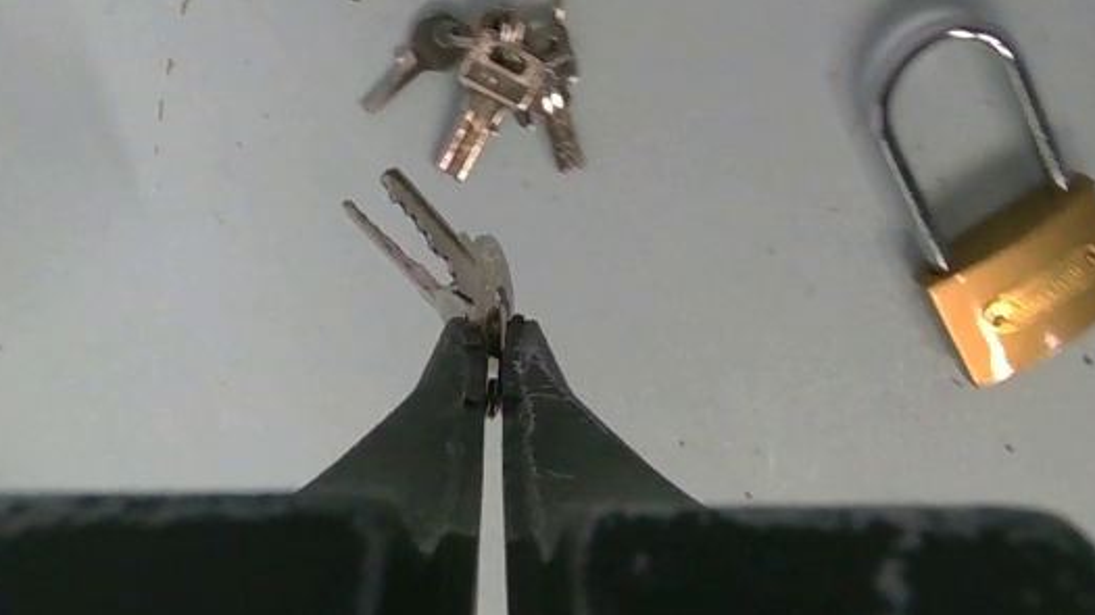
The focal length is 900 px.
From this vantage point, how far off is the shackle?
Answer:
9.6 inches
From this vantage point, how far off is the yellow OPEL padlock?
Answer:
10.2 inches
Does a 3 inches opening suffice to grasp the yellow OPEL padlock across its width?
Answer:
yes
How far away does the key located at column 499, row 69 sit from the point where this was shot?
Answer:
8.7 inches
